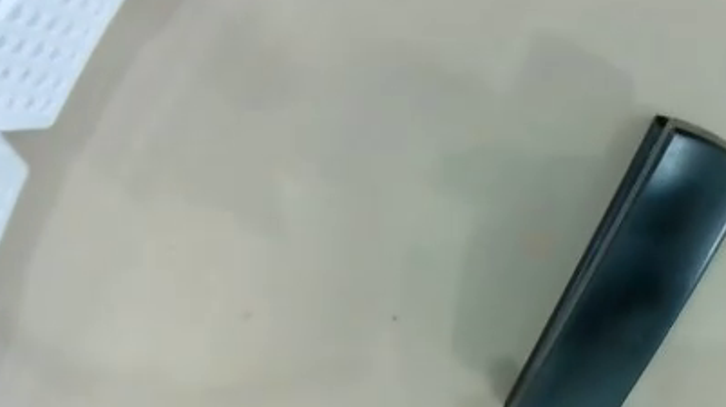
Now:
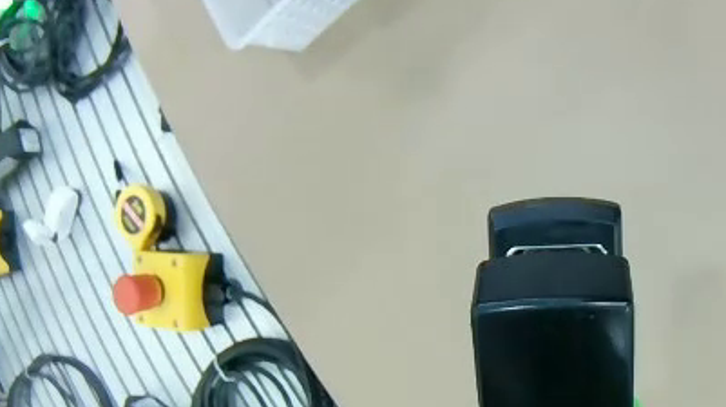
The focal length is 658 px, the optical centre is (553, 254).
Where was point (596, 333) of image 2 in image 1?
moved
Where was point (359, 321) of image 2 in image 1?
out of view
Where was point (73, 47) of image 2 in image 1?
out of view
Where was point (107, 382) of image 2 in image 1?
out of view
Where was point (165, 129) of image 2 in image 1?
out of view
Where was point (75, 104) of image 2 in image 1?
out of view
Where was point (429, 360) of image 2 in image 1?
out of view
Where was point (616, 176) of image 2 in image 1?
out of view
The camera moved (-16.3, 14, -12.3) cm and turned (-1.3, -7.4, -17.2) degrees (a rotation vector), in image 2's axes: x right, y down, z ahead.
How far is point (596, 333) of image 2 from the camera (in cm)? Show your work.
In image 1: it moved, so can't triangulate
Estimated depth ≈ 11.1 cm
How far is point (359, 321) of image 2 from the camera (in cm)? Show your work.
In image 1: out of view, so can't triangulate
Estimated depth ≈ 42.4 cm
